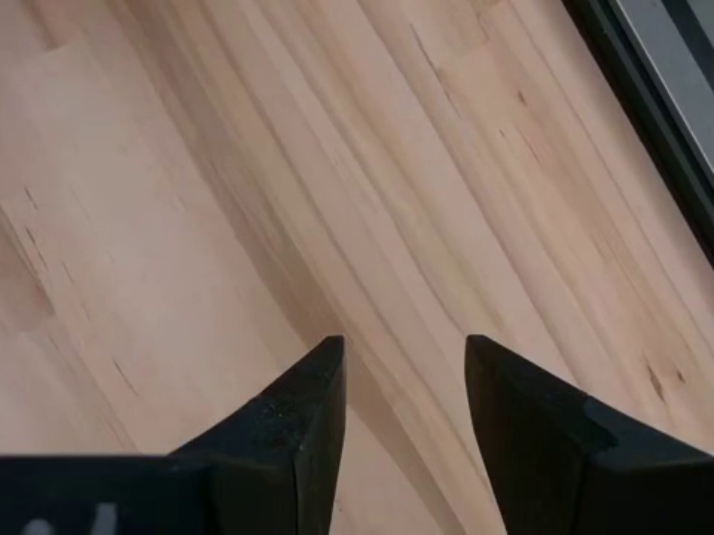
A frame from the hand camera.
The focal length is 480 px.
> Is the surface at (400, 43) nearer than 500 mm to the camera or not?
yes
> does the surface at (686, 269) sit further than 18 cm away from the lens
yes
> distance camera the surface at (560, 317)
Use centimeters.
32.3 cm
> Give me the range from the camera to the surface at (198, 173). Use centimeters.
29.7 cm
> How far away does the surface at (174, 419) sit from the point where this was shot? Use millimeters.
285 mm
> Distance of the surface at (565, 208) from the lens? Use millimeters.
329 mm
